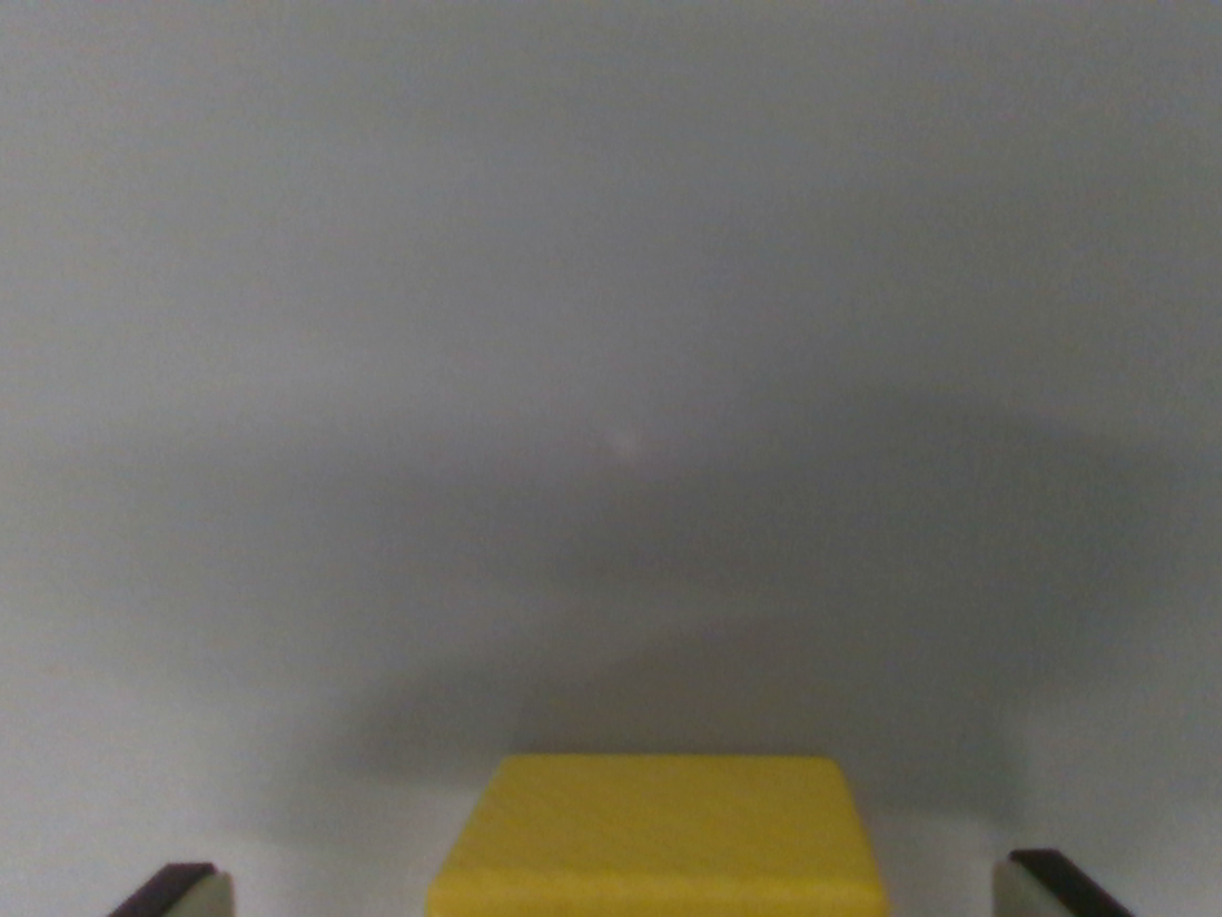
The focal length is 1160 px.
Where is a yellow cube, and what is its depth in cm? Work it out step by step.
Location: (661, 841)
Opposite edges: (461, 835), (867, 835)
Apparent size = 867 - 461 = 406 px
Real size: about 4.8 cm
Depth = focal length * real size / apparent size = 1160 * 4.8 / 406 = 13.7 cm
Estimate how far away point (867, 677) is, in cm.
16.0
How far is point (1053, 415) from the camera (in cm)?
15.8
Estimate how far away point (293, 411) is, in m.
0.162
